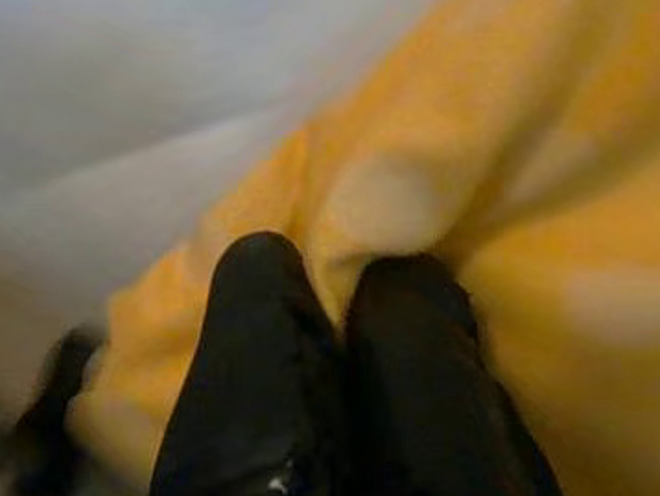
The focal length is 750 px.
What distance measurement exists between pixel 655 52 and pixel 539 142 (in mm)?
14

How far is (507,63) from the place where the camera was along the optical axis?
0.07 meters

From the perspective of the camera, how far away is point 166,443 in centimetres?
6.5

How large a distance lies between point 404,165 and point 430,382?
2.3 cm

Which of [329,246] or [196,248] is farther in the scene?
[196,248]

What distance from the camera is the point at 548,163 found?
8.0cm

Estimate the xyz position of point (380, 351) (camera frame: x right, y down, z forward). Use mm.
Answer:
(5, 10, 71)

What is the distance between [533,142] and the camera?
79 millimetres

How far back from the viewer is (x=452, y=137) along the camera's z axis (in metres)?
0.08

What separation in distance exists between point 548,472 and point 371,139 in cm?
3.7

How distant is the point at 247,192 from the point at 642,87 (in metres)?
0.05

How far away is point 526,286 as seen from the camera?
0.09 m

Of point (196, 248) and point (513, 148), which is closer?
point (513, 148)

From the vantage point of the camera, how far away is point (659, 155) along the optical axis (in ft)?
0.26

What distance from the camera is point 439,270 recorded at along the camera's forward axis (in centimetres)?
8.1

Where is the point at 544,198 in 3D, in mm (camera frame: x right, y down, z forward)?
(23, -5, 83)

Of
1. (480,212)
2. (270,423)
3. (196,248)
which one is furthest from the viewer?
(196,248)

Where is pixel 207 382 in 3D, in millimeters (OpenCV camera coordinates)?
(-11, 12, 67)

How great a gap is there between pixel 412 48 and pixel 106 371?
87mm

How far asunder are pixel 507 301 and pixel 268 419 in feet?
0.12

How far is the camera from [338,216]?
0.08m

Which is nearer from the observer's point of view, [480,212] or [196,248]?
[480,212]

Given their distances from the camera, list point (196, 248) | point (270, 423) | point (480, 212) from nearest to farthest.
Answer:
point (270, 423) < point (480, 212) < point (196, 248)
